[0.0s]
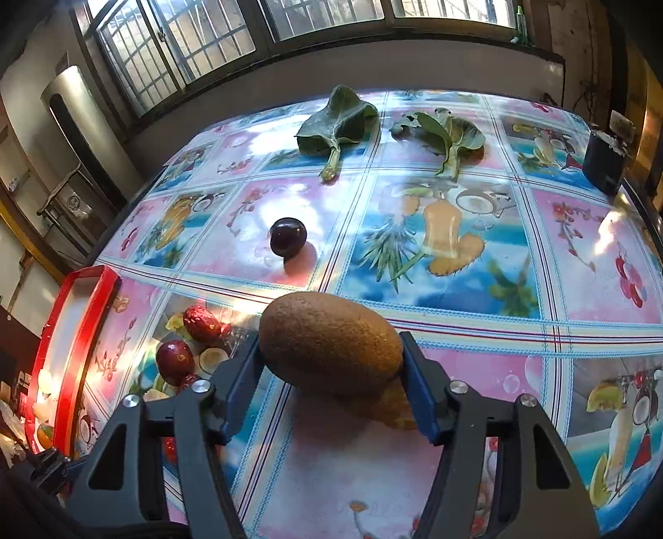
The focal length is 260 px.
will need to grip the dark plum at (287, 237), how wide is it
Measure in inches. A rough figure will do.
1 in
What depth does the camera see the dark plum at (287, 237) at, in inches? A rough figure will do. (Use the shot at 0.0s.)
6 in
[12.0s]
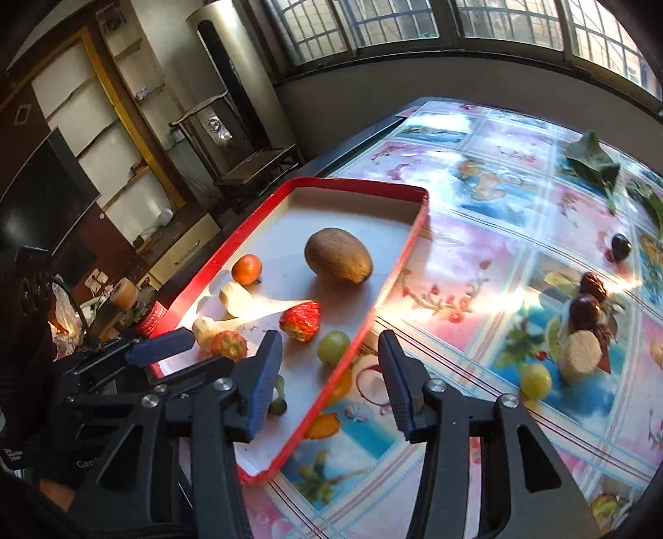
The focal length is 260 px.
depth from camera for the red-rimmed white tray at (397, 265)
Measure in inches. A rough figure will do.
7 in
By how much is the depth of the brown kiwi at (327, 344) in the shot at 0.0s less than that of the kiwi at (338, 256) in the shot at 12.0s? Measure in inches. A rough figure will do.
4 in
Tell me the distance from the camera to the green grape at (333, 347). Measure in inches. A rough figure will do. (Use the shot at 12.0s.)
7 in
